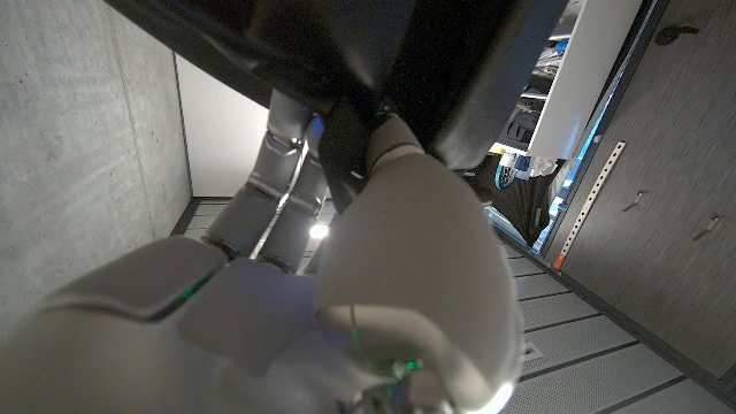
How far apart are point (582, 243) and point (653, 245) in real space, point to point in metres? Answer in JSON.
Answer:
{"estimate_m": 0.37}
please estimate depth for point (500, 179)
Use metres. Answer in JSON.
Answer:
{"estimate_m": 2.07}
Which has the larger depth value, point (196, 211) or point (165, 59)? Answer in JSON.
Answer:
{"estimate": "point (196, 211)"}
How far from the camera would you say point (653, 245) is in metres? Answer in JSON.
Answer:
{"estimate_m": 1.49}
From this vantage point, how far off is point (153, 234) in metres? Answer in JSON.
Answer:
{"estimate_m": 1.46}
